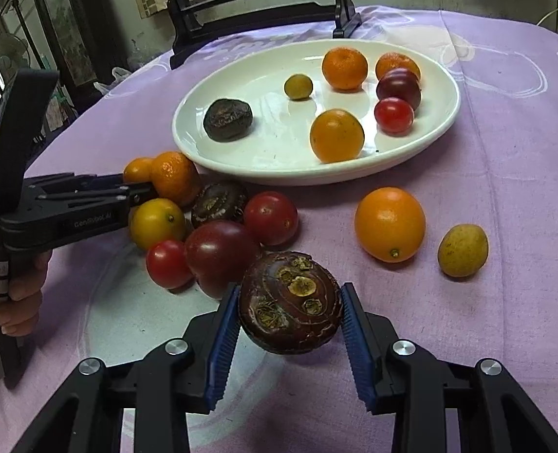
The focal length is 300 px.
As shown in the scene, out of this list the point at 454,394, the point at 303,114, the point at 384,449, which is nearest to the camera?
the point at 454,394

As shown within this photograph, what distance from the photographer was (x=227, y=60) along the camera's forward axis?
418mm

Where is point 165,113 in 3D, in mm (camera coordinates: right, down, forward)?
(-149, -146, 353)

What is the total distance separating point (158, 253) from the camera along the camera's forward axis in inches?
6.45

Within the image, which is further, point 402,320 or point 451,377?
point 402,320

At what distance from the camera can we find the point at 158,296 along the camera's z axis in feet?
0.575

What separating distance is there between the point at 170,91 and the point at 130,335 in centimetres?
37.0

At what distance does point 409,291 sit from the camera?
14.0 cm

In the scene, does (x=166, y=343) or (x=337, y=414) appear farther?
(x=337, y=414)

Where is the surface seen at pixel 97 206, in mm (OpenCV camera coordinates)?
(-106, -11, 151)

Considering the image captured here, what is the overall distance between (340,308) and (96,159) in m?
0.360

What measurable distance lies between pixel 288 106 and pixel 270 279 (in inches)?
8.38

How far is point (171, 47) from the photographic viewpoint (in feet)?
4.186

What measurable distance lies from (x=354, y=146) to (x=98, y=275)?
0.208m

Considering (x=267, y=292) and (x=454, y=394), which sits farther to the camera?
(x=267, y=292)

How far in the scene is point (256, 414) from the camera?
4.66 inches

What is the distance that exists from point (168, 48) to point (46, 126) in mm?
1126

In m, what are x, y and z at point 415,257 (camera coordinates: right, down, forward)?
(0.074, 0.017, 0.151)

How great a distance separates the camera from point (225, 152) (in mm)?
240

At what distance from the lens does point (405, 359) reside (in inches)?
2.76

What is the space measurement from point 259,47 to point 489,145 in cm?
39.6

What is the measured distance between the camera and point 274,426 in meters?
0.113

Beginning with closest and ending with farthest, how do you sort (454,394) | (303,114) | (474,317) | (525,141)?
1. (454,394)
2. (474,317)
3. (525,141)
4. (303,114)
